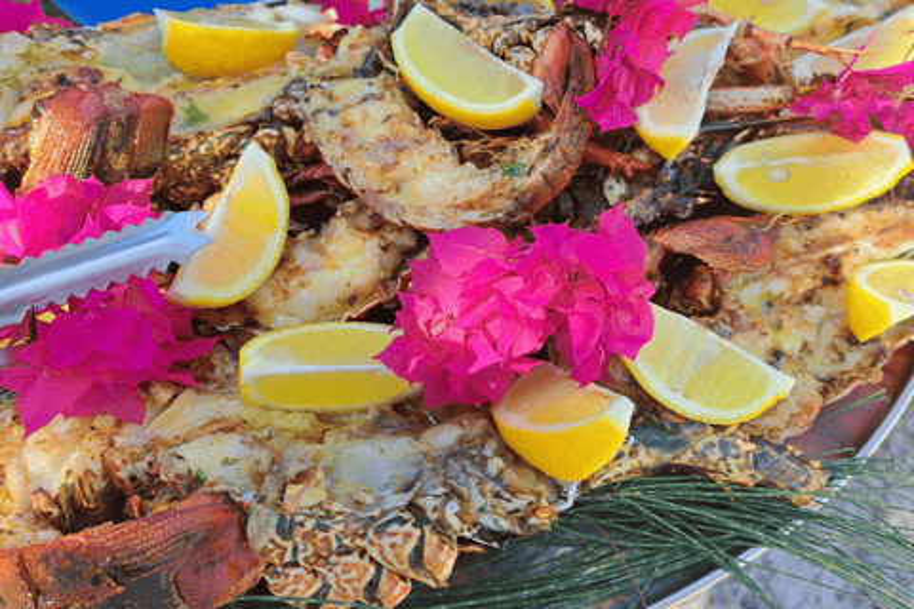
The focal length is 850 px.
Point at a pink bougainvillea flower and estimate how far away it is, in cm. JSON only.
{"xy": [520, 307], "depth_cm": 29.7}
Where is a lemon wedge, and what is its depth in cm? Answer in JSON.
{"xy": [320, 368], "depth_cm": 33.0}
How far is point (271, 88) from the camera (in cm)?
38.5
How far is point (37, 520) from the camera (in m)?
0.31
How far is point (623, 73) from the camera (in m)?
0.34
